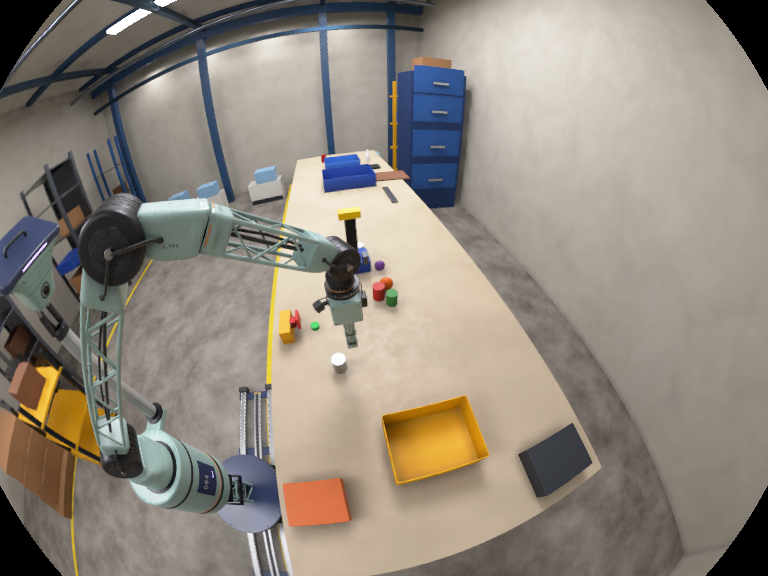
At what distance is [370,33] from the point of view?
3.24 metres

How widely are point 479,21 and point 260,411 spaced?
15.892 feet

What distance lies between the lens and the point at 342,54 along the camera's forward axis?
346.2cm

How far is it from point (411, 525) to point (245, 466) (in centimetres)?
109.9

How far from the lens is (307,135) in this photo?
445.4 centimetres

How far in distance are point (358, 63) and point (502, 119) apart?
10.574 ft

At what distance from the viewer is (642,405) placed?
1.22 meters

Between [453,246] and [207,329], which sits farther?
[207,329]

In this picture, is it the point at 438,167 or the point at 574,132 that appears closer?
the point at 574,132

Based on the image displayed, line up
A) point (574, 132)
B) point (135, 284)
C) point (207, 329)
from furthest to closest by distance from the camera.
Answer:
point (135, 284)
point (207, 329)
point (574, 132)

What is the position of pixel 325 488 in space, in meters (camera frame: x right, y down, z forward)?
(-0.168, 0.576, 0.579)

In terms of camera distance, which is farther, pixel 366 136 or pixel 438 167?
pixel 366 136

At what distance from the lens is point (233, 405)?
1.62 m

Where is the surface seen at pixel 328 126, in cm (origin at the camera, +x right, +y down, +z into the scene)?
(-101.8, -296.2, 406.7)

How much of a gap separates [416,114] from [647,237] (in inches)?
113.67

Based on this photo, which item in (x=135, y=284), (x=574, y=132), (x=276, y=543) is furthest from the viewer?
(x=135, y=284)

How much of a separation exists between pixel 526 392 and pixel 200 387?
230.5 cm

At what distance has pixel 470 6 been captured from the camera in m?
1.88

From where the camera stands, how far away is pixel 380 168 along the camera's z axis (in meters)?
2.68

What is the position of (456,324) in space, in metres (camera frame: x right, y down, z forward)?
(0.317, 0.160, 1.100)

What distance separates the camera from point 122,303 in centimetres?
26.6

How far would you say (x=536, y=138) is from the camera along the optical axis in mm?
2032

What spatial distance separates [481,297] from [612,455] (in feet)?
5.89
